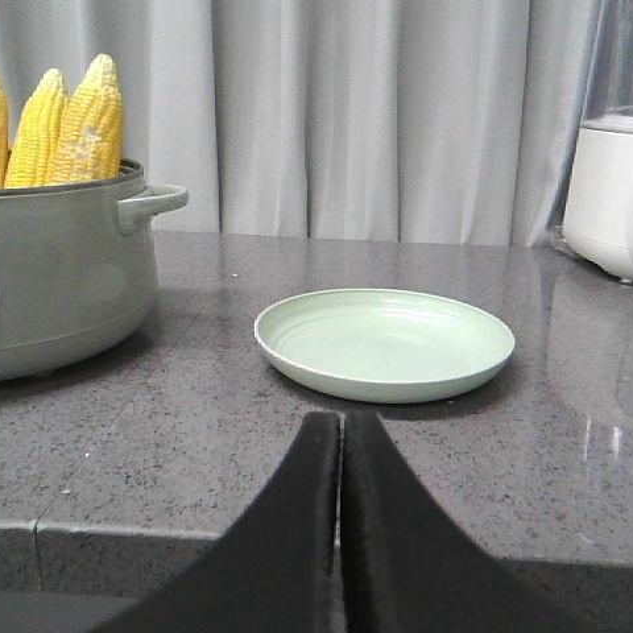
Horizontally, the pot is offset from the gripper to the left.
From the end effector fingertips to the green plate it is 395 millimeters.
